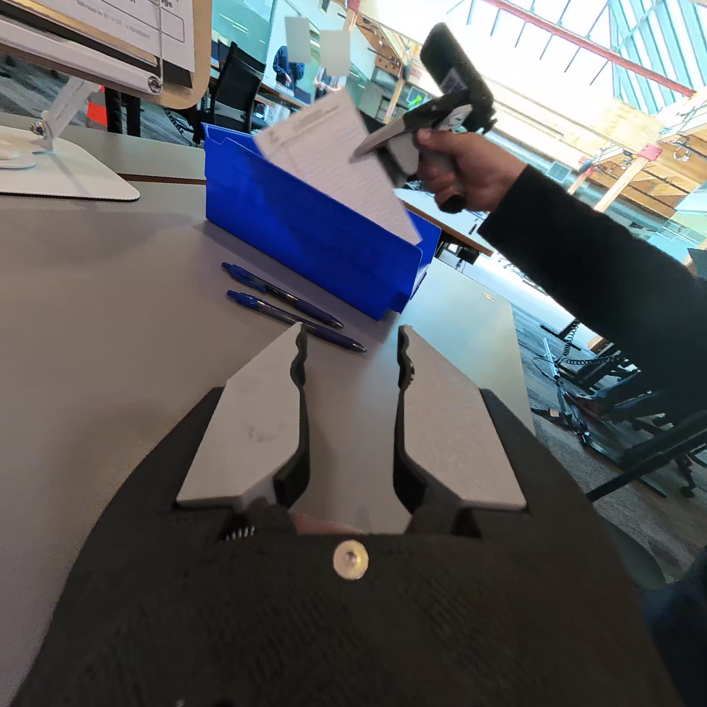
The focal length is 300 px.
Measured from the camera, pixel (61, 423) sits behind pixel (266, 423) by 6.8 centimeters.
The actual distance between pixel (632, 400) and pixel (266, 423) is close to 282.6 centimeters.
Weighing pixel (632, 400) against pixel (82, 187) for camera distance, the nearer is pixel (82, 187).
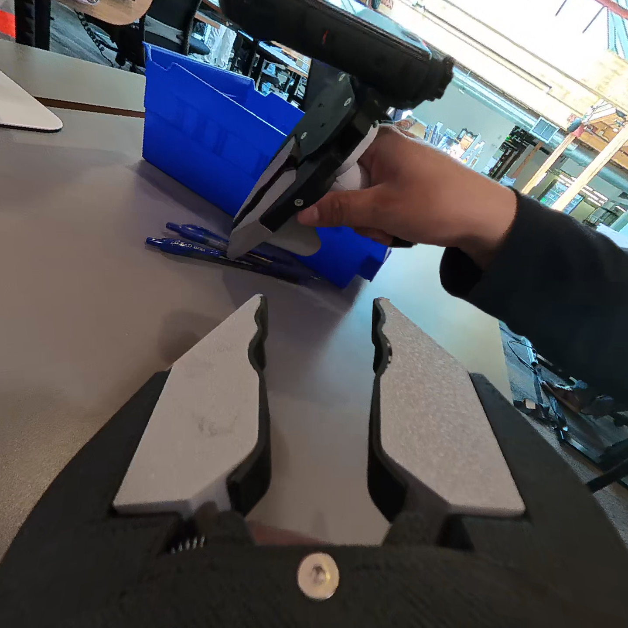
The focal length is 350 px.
Measured from the camera, pixel (90, 345) sits behind pixel (400, 477) by 12.3 centimeters.
The actual distance between pixel (397, 338) and pixel (90, 345) is close to 16.7 centimeters.
Weighing pixel (331, 593) against pixel (397, 338) for camera distance, the nearer is pixel (331, 593).
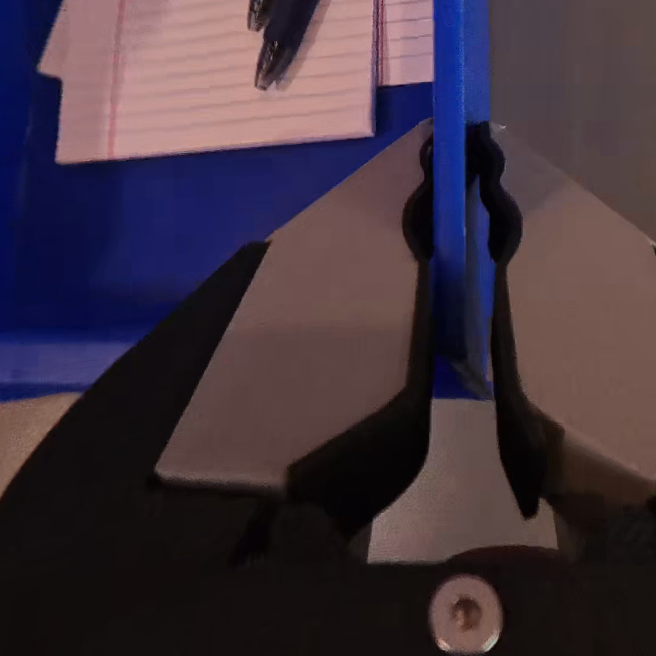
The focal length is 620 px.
Measured from the camera, pixel (456, 255) sits behind pixel (509, 394) by 3.1 centimeters.
The actual distance between pixel (169, 230) and pixel (456, 255) is close to 15.1 centimeters.
Weighing pixel (169, 230) against pixel (326, 387) for camera distance, the nearer is pixel (326, 387).
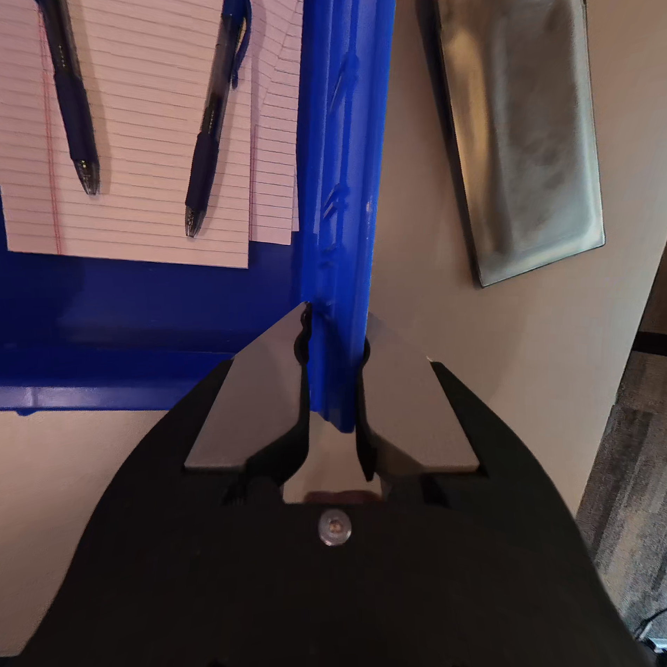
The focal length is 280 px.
Measured from the camera, pixel (547, 424) sits behind pixel (452, 295) by 3.3 centimeters.
The actual distance between pixel (626, 191) and pixel (294, 302) is close to 28.1 centimeters.
Weighing pixel (438, 400) against pixel (595, 351) for camera distance, the nearer is pixel (438, 400).
